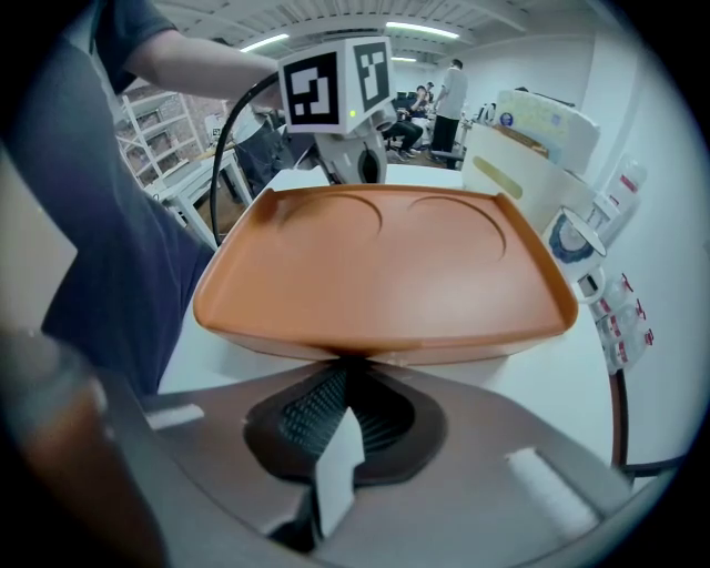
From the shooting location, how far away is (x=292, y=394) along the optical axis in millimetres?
61

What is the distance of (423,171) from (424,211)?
0.288 metres

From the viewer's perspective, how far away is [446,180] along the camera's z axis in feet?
0.965

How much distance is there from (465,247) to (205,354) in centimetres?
26.2

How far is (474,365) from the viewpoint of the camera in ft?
0.378

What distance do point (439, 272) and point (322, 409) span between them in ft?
0.332

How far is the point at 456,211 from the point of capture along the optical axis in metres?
0.121

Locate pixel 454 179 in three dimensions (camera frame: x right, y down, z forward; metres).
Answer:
(0.220, -0.216, 0.297)

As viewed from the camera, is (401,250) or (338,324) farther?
(401,250)

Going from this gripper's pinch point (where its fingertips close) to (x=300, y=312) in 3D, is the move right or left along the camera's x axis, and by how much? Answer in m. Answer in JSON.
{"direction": "left", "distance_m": 0.021}

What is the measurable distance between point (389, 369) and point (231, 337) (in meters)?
0.114

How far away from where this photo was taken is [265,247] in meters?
0.111

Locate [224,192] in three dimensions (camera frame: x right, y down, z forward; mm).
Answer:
(-2012, -1355, 2057)

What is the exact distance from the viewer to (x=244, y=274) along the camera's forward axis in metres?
0.114

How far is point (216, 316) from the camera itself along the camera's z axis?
91 mm

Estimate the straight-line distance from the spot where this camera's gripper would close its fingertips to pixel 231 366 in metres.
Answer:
0.121

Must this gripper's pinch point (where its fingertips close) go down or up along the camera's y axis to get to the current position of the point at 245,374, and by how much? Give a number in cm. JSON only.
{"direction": "down", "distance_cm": 3.8}

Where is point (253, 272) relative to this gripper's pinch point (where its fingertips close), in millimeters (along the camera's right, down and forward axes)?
(-68, -58, 8)

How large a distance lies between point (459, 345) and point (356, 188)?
0.468 feet

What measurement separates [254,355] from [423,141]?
373.5 centimetres

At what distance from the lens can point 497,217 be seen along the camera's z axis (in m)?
0.115

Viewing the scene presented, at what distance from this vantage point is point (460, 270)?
0.092 m

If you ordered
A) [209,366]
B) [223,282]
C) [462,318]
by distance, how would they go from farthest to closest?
[209,366]
[223,282]
[462,318]

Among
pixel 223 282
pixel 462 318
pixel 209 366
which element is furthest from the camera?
pixel 209 366

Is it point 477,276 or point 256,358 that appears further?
point 256,358

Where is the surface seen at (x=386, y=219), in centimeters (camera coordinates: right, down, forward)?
(2.5, -4.4, 11.8)

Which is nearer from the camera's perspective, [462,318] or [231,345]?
[462,318]
